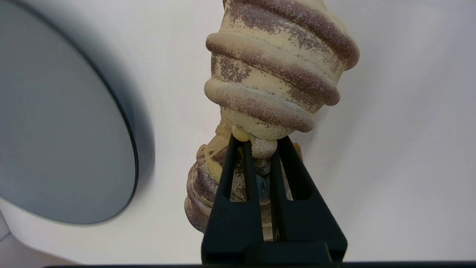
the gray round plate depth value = 23 cm
